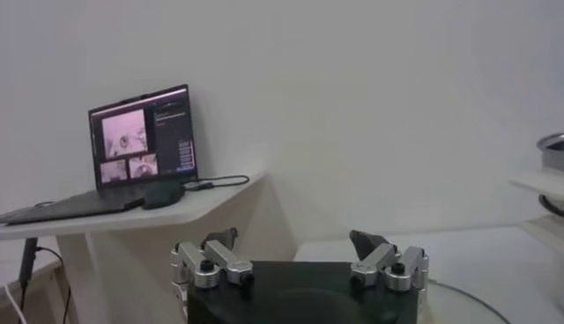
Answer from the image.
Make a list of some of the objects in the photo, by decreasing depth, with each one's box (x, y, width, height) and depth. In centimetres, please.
1. black laptop: [0, 85, 197, 140], 80.5 cm
2. black cable: [186, 174, 64, 17], 63.0 cm
3. black computer mouse: [142, 181, 44, 29], 49.9 cm
4. black cable: [538, 195, 26, 22], 35.9 cm

